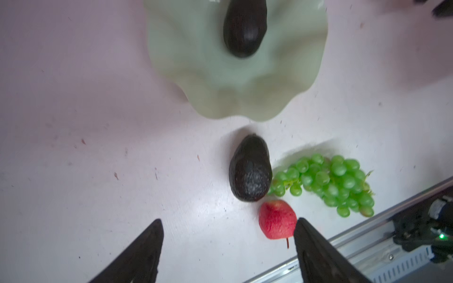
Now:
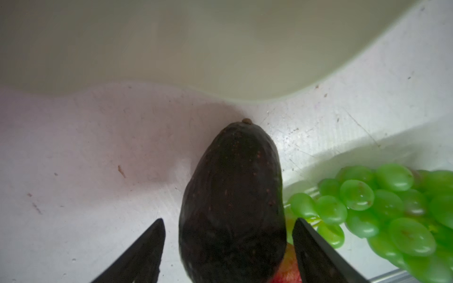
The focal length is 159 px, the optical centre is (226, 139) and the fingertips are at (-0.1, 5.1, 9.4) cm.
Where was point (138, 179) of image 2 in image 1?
[205, 162]
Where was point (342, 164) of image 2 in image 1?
[298, 158]
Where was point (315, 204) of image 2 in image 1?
[286, 174]
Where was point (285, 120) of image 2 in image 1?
[269, 135]
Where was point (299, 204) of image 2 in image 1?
[279, 174]
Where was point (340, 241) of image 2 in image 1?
[300, 192]
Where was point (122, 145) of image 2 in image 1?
[201, 145]
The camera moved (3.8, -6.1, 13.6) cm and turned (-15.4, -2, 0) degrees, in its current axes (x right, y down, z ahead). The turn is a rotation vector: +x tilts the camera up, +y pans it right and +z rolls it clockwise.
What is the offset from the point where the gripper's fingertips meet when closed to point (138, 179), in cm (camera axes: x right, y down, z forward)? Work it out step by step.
In image 1: (205, 162)
Lens distortion: small
Without the rotation = (205, 162) rotated by (15.4, 2, 0) degrees = (211, 119)
Shift in x = 211 - 138 = 73 px
Pixels from centre = 211 - 226 = -15 px
Depth = (focal length * move right - pixels from centre * move ahead) / shift = (159 * 3.8 - (-15) * 13.6) / 73 = (604.2 - (-204)) / 73 = 808.2 / 73 = 11.1 cm
Right of the camera: about -6.2 cm
Down from the camera: about 2.6 cm
From the fingertips = (right, down, depth) - fingertips = (-6.2, 2.6, 11.1) - (-0.1, 5.1, 9.4) = (-6.1, -2.5, 1.7) cm
Would closing now pinch that exact spot? no
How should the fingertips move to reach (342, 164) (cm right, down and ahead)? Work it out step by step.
In image 1: (298, 158)
Lens distortion: small
Without the rotation = (298, 158) rotated by (15.4, 2, 0) degrees = (305, 115)
Shift in y = 115 - 164 = -49 px
Pixels from centre = 115 - 139 = -24 px
Depth = (focal length * move down - pixels from centre * move ahead) / shift = (159 * (-6.1) - (-24) * 13.6) / (-49) = (-969.9 - (-326.4)) / (-49) = -643.5 / (-49) = 13.1 cm
Right of the camera = (x - centre x) * depth / focal length = (342 - 226) * 13.1 / 159 = 9.6 cm
Down from the camera = (y - centre y) * depth / focal length = (164 - 139) * 13.1 / 159 = 2.1 cm
From the fingertips = (right, down, depth) - fingertips = (9.6, 2.1, 13.1) - (-0.1, 5.1, 9.4) = (9.7, -3.0, 3.7) cm
Would closing now pinch that exact spot? no
